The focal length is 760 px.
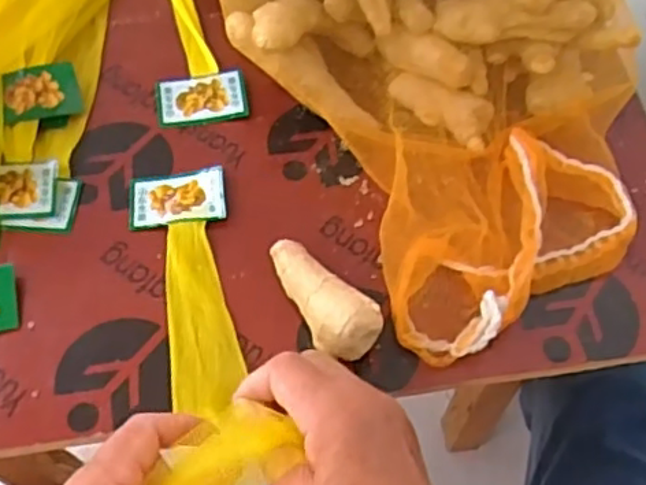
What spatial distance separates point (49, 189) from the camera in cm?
48.8

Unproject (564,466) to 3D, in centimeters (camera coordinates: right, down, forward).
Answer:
(17.3, 16.1, 54.3)

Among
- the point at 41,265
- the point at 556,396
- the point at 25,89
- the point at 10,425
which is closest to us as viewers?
the point at 10,425

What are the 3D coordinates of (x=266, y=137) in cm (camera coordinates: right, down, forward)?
(-3.8, -7.1, 51.6)

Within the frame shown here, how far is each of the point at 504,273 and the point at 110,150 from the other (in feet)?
0.880

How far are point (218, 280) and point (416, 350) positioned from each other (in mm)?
125

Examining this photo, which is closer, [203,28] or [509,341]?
[509,341]

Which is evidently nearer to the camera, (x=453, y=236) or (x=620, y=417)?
(x=453, y=236)

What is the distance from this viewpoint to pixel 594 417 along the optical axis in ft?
1.792

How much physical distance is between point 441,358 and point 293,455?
0.118 meters

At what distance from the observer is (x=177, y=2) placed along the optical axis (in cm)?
57.6

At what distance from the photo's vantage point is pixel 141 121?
524 millimetres

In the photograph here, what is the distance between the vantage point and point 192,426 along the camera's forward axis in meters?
0.368

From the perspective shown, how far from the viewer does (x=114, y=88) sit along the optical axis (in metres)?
0.538

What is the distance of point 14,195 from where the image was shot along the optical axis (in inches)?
19.11

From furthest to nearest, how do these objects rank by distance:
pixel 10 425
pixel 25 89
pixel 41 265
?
pixel 25 89, pixel 41 265, pixel 10 425

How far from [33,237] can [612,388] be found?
0.412 m

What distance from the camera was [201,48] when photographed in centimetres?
55.4

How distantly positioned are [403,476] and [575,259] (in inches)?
7.61

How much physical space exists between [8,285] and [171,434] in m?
0.159

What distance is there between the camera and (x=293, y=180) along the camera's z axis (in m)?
0.501

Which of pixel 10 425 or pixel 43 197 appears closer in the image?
pixel 10 425

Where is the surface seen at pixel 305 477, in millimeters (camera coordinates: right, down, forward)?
(-8, 106, 346)
